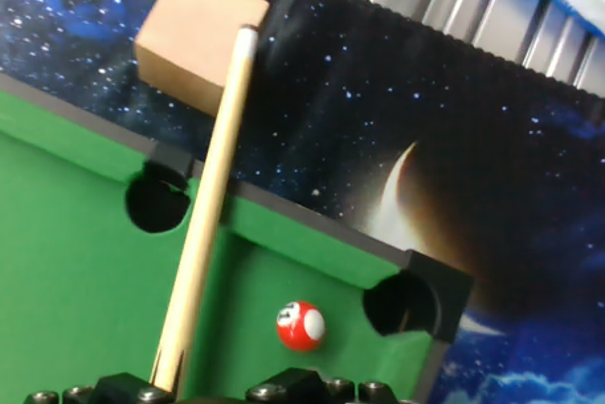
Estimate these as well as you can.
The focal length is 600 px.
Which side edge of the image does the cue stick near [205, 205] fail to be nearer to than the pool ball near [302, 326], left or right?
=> right
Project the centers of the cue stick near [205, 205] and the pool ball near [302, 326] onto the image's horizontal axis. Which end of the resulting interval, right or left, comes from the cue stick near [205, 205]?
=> left
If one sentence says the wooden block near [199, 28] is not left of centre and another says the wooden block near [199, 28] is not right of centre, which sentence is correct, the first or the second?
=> the second
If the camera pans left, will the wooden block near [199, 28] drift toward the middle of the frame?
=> yes
